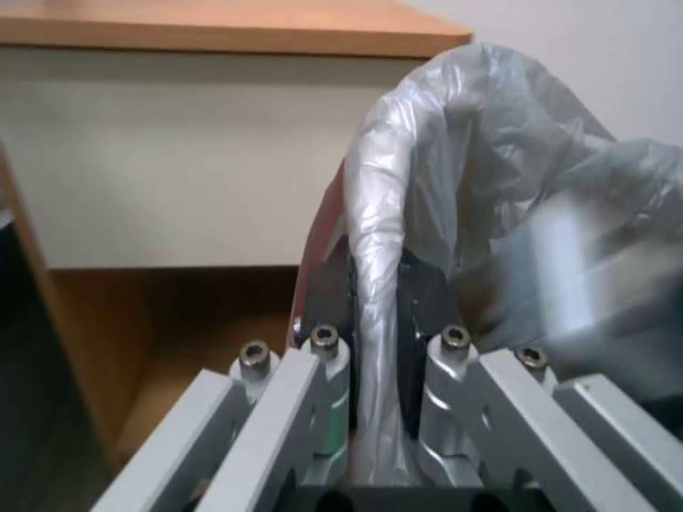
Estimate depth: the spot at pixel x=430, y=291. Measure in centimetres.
Approximately 10.7cm.
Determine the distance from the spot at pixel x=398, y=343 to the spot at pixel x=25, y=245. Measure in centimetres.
~36.8cm
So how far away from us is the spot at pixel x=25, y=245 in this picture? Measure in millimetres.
Close to 312mm.
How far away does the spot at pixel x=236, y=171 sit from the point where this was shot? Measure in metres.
It's 0.293m away.
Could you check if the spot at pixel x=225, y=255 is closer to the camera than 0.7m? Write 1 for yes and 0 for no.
1
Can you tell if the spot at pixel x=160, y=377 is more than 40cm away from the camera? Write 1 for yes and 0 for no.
1
